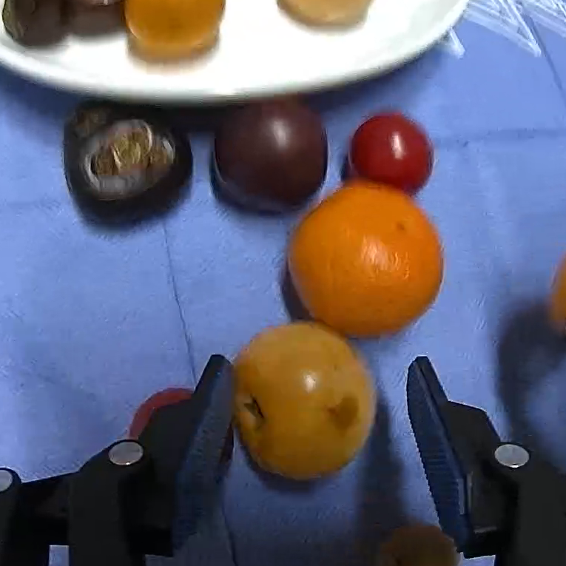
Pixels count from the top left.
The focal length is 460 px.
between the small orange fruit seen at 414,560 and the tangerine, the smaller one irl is the small orange fruit.
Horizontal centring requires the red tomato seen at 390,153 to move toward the left.
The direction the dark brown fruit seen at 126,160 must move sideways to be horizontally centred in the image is right.
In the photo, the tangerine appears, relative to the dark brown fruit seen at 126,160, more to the right.
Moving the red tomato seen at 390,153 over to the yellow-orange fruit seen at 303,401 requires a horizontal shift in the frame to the left.
